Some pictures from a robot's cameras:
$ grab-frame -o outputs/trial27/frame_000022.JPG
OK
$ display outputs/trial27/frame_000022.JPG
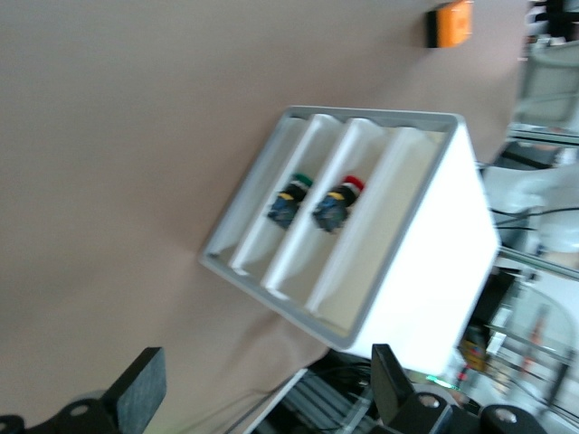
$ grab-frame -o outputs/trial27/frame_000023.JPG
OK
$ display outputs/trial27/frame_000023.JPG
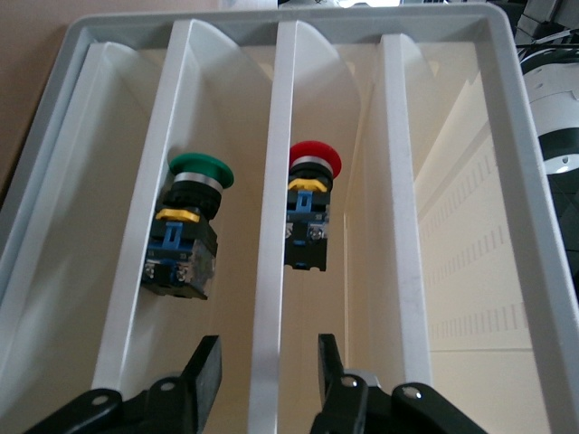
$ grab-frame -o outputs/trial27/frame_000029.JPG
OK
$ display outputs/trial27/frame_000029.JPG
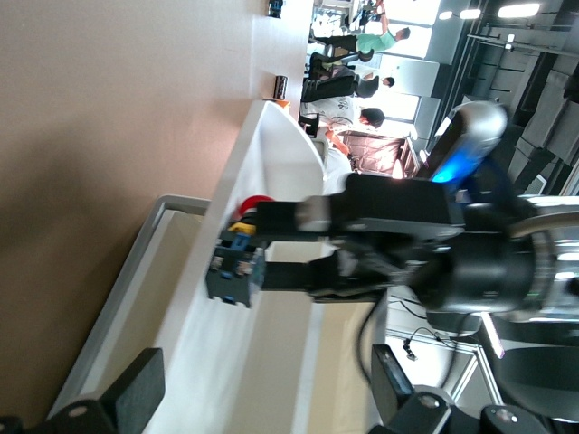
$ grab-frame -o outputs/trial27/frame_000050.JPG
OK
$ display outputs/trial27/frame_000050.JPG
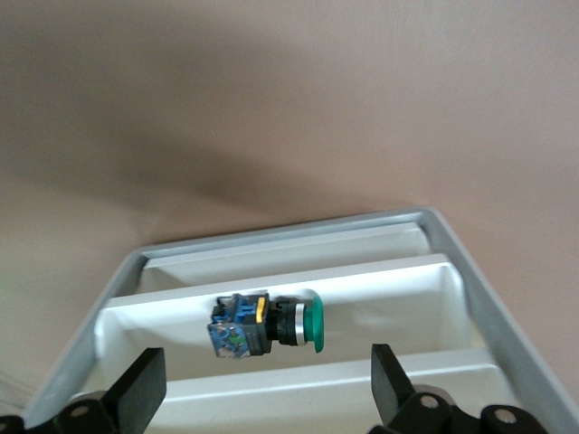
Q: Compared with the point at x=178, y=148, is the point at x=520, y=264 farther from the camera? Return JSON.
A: {"value": true}
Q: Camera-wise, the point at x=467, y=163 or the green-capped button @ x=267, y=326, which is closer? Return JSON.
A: {"value": "green-capped button @ x=267, y=326"}
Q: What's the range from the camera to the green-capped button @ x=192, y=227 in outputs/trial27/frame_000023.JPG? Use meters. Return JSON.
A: {"value_m": 0.181}
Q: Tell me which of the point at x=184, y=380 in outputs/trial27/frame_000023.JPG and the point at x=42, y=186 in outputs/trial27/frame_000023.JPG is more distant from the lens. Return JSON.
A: {"value": "point at x=42, y=186 in outputs/trial27/frame_000023.JPG"}
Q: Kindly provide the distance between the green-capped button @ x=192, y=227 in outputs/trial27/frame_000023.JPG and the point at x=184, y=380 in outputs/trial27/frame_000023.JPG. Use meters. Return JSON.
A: {"value_m": 0.082}
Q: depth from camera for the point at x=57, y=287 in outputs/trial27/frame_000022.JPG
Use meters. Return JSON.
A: {"value_m": 0.414}
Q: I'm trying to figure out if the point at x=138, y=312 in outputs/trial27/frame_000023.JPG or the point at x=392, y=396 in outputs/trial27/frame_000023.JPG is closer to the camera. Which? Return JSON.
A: {"value": "point at x=392, y=396 in outputs/trial27/frame_000023.JPG"}
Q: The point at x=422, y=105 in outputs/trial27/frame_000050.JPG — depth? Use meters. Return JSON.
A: {"value_m": 0.264}
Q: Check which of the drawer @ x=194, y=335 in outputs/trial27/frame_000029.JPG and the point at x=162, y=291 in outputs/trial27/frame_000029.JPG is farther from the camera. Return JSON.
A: {"value": "point at x=162, y=291 in outputs/trial27/frame_000029.JPG"}
